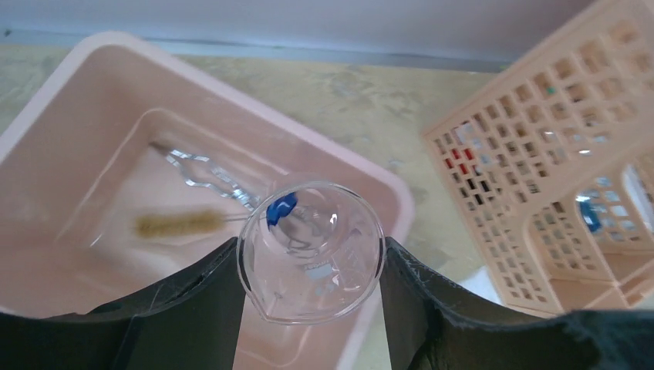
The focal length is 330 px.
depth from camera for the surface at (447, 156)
41.9 cm from the camera.
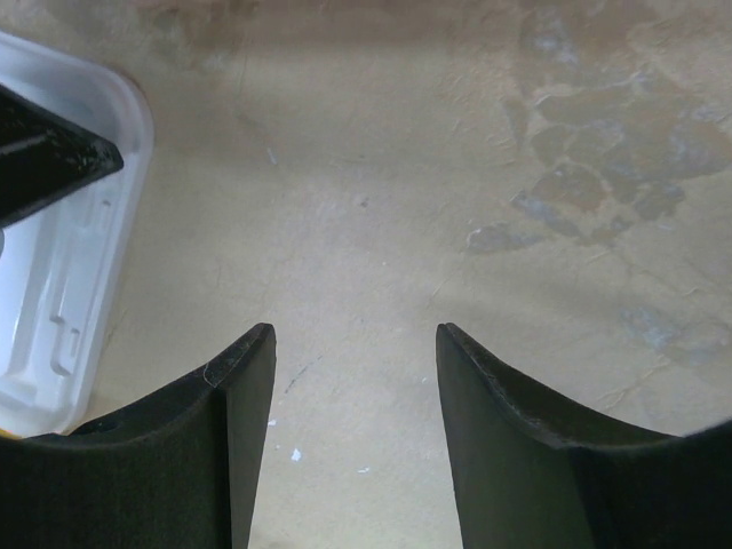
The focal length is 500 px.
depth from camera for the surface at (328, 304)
25.0 cm from the camera.
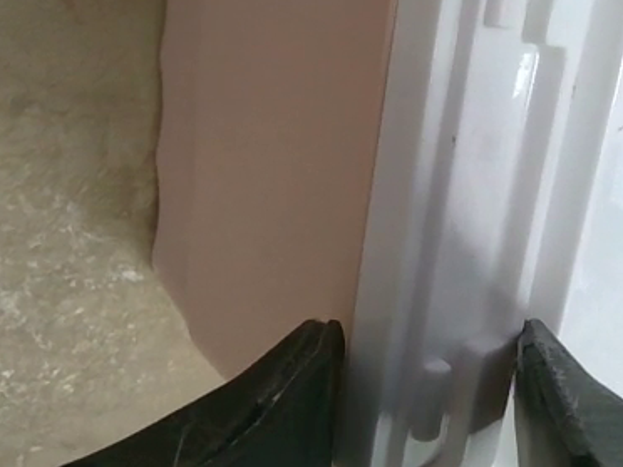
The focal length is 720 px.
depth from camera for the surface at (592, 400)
9.1 cm from the camera.
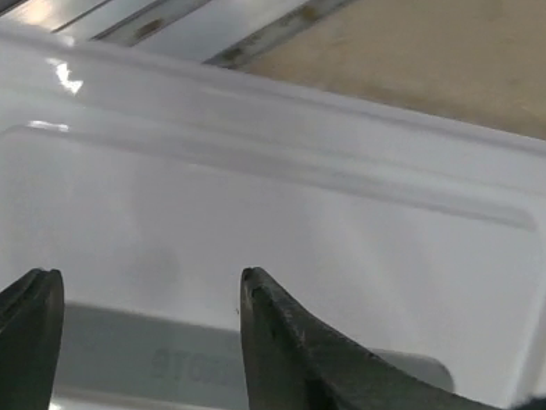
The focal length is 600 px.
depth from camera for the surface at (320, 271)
22.7 cm from the camera.
